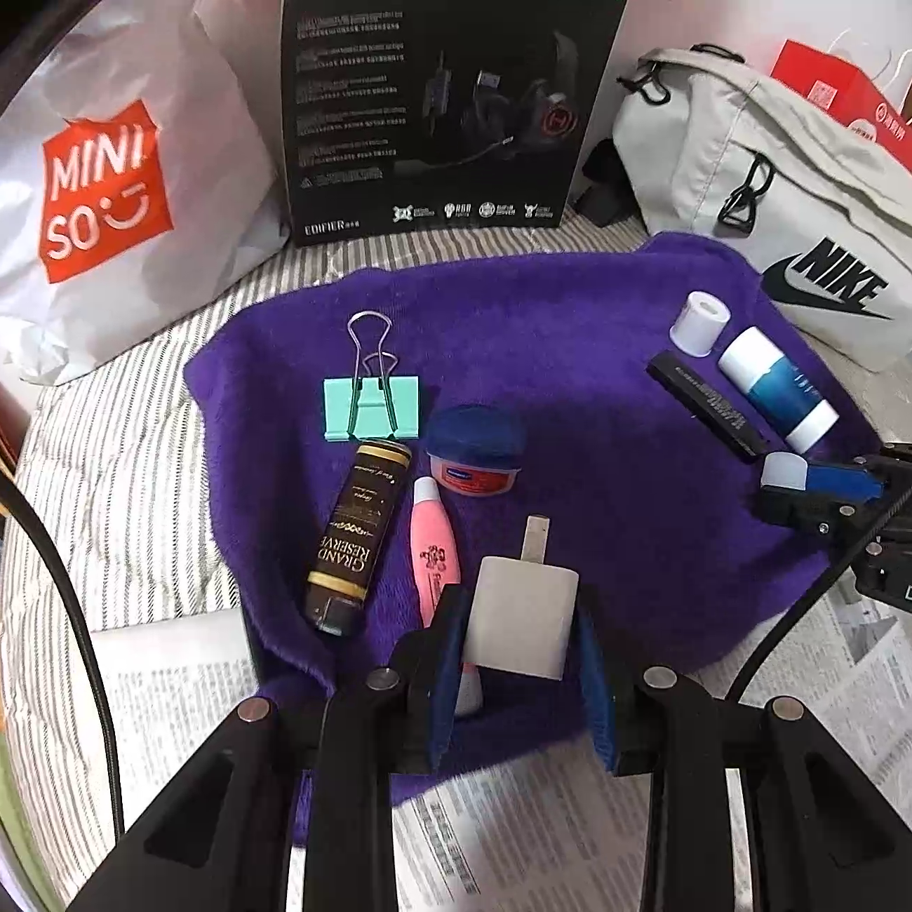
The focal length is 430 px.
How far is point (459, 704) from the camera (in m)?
0.125
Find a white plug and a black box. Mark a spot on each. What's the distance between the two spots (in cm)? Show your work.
White plug: at (523, 606), depth: about 10.0 cm
Black box: at (426, 125), depth: about 19.9 cm
Gap across the image: about 26.7 cm
Depth gap = 19.9 - 10.0 = 9.9 cm
Total distance = sqrt(gap across the image^2 + depth gap^2) = sqrt(26.7^2 + 9.9^2) = 28.5 cm
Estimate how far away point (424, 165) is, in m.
0.227
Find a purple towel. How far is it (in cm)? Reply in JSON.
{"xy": [644, 495], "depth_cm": 18.8}
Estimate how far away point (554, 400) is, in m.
0.206
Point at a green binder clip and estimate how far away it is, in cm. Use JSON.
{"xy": [367, 407], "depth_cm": 17.2}
